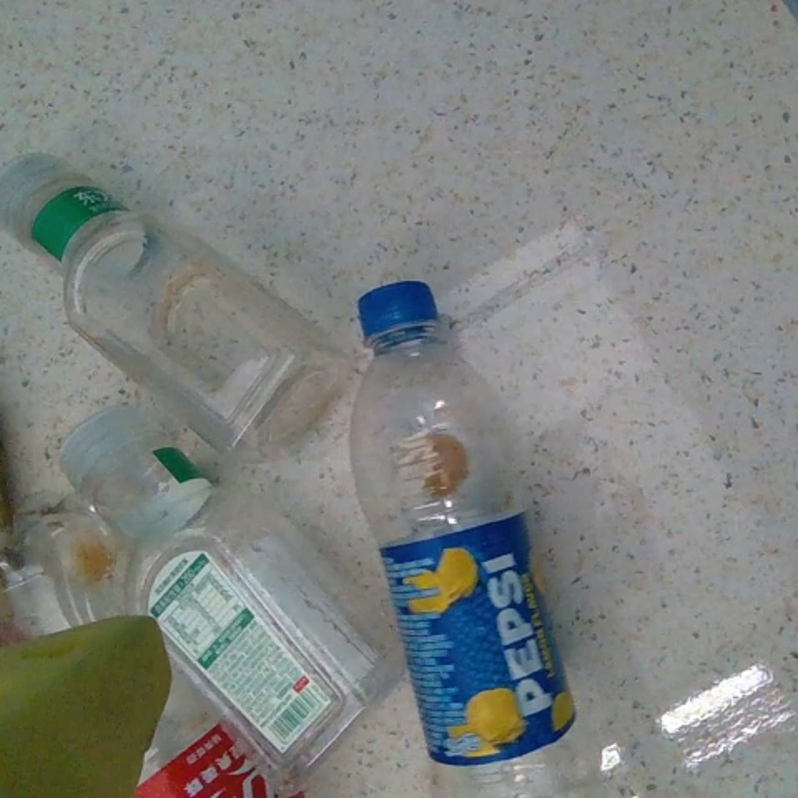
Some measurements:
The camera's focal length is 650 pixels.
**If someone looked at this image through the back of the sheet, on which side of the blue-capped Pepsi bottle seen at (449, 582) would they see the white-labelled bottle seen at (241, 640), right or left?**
Right.

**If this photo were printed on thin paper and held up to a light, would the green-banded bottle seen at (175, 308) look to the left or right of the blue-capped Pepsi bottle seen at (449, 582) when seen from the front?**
Left.

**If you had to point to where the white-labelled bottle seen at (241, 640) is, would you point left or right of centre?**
Left.

